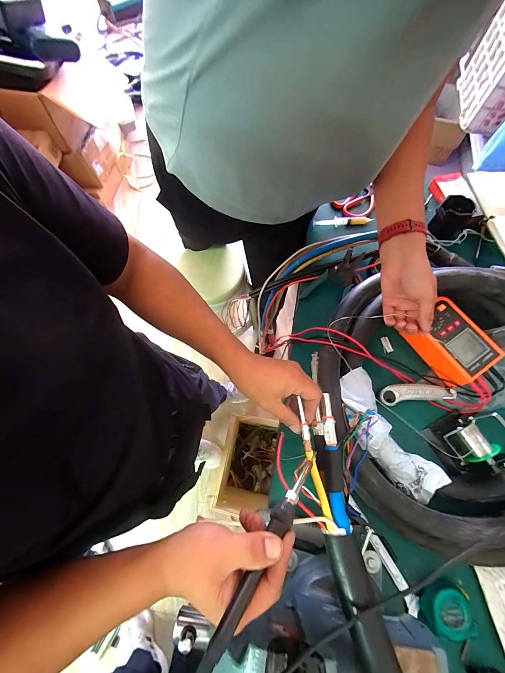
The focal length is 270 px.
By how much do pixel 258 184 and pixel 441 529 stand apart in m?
0.603

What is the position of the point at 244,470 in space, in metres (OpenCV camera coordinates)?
(-0.033, 0.585, 1.167)

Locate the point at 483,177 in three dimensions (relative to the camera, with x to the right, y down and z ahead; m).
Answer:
(0.606, -0.417, 0.701)

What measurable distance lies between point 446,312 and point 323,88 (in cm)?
46.3

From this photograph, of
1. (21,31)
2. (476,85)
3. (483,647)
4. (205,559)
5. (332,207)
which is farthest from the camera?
(21,31)

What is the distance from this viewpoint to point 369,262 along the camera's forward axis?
0.648 metres

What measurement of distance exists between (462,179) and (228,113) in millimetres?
687

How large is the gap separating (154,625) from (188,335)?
138.7 centimetres

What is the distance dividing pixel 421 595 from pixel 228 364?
485 millimetres

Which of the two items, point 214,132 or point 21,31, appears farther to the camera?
point 21,31

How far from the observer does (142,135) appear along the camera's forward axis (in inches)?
87.37

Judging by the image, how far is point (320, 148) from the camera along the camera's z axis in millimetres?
366

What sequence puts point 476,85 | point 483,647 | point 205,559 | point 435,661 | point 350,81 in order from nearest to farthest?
point 205,559 → point 350,81 → point 435,661 → point 483,647 → point 476,85

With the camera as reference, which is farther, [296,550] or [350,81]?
[296,550]

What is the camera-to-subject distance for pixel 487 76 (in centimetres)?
94.4

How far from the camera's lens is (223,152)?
41.8 centimetres

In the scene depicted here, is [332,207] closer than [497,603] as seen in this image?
No

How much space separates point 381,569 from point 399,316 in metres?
0.414

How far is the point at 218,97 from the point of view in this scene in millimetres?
342

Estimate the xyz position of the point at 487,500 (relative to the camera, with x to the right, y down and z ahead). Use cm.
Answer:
(39.0, 27.2, 44.2)

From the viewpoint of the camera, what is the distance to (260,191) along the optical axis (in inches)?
18.54

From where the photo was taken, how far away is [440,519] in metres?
0.393

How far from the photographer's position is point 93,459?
261 millimetres
